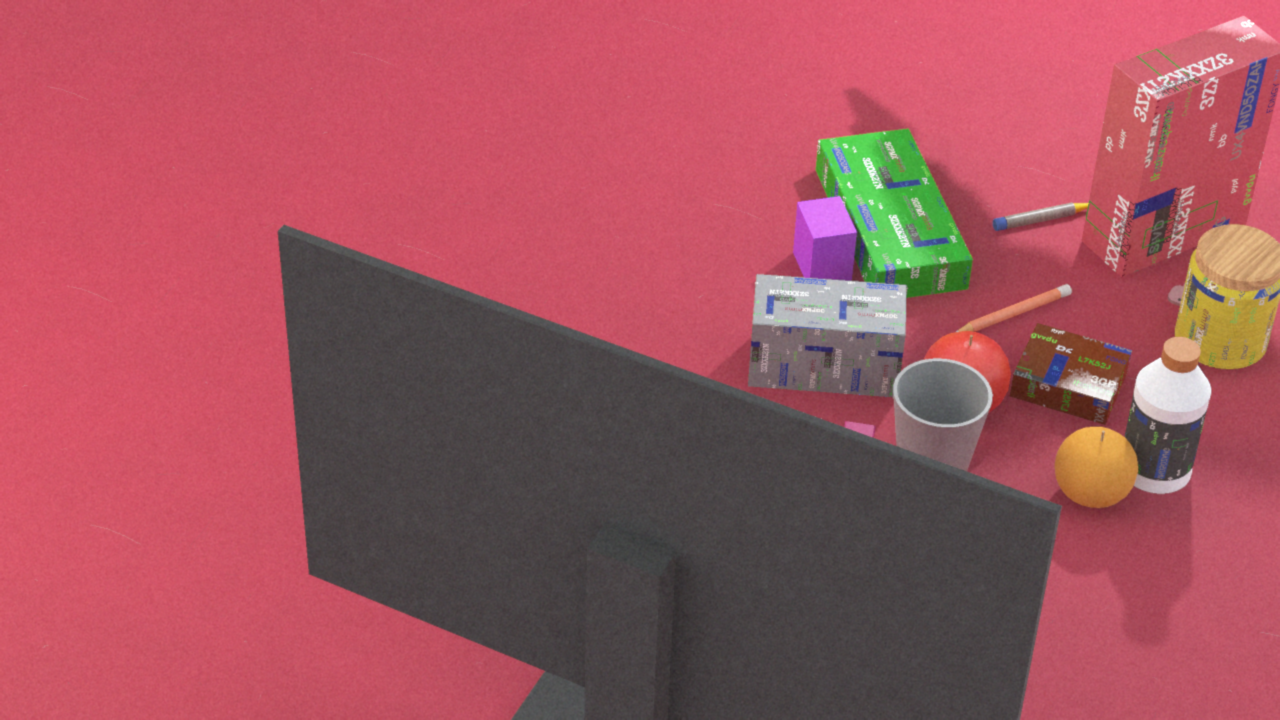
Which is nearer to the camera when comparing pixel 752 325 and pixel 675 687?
pixel 675 687

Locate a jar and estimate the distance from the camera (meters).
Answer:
(1231,296), 2.269 meters

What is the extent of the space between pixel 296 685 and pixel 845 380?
0.561m

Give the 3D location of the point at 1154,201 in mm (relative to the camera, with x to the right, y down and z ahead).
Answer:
(466, -144, 2371)

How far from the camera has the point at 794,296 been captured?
2276mm

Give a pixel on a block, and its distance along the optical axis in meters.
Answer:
(824,239), 2.360 meters

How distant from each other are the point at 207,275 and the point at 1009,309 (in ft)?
2.396

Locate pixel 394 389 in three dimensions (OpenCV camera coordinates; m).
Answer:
(-0.170, 0.020, 1.808)

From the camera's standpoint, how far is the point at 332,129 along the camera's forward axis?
8.368 ft

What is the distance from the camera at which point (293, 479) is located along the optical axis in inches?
86.78

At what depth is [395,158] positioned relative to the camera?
252.0 cm

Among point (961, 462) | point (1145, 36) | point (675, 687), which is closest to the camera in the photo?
point (675, 687)

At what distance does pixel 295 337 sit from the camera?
1823 millimetres

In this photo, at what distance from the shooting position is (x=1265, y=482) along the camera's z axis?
7.318 ft

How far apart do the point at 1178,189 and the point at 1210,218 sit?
0.245 ft

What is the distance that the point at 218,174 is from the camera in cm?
249.6

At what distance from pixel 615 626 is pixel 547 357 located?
0.709 feet

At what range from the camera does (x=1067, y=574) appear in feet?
7.045

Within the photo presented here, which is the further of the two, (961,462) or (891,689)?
(961,462)
